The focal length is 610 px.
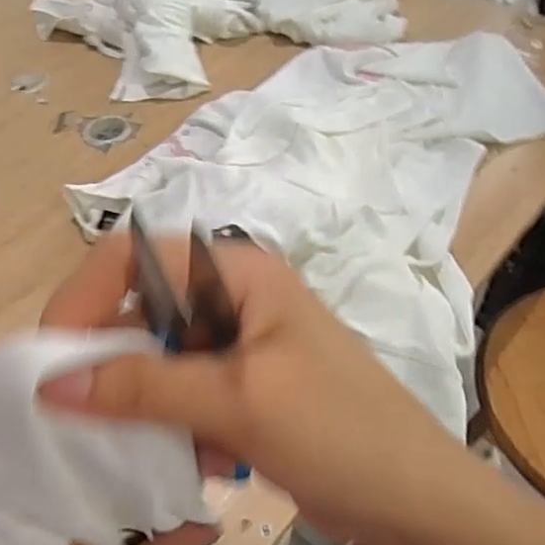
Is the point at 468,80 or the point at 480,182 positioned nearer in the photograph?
the point at 480,182

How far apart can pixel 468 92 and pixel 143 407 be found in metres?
0.778

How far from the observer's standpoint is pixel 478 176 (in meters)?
0.730

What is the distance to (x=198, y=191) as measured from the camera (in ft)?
1.981

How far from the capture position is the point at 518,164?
0.745 metres

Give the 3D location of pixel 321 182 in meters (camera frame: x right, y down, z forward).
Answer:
(0.052, -0.099, 0.666)

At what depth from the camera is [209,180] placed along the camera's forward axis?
1.996 feet

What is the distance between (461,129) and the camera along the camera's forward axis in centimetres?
78.2

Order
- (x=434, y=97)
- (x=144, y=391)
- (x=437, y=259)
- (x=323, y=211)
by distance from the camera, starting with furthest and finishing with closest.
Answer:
(x=434, y=97) → (x=437, y=259) → (x=323, y=211) → (x=144, y=391)

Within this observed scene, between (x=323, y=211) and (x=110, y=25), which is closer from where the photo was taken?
(x=323, y=211)

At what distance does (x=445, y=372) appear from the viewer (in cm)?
54.6

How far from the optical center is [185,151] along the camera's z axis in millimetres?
735

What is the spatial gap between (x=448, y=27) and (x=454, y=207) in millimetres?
452

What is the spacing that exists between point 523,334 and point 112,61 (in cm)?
67.6

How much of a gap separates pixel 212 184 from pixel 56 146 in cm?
30.0

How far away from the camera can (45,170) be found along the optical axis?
751 mm

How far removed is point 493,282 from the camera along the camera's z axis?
3.426 ft

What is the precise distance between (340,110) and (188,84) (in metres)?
0.222

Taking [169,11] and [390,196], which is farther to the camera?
[169,11]

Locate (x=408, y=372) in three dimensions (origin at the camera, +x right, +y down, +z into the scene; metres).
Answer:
(0.113, 0.083, 0.545)

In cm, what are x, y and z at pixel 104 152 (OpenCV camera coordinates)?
(-22.2, -15.8, 77.0)

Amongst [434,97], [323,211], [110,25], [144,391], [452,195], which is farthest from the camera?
[110,25]
